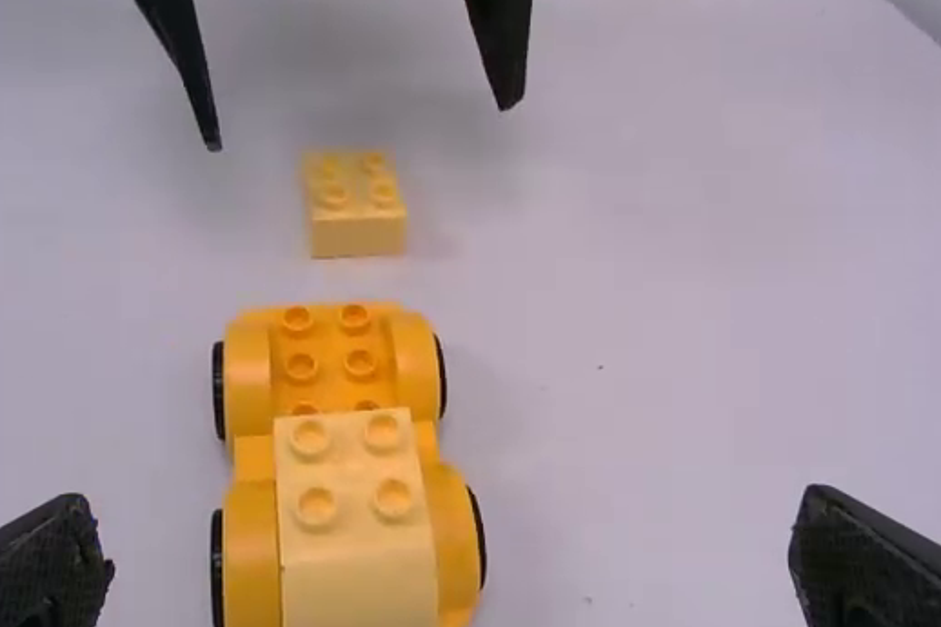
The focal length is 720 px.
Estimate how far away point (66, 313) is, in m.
0.218
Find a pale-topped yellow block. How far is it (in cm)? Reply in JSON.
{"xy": [356, 215], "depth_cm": 23.8}
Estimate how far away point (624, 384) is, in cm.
23.2
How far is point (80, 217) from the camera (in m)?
0.246
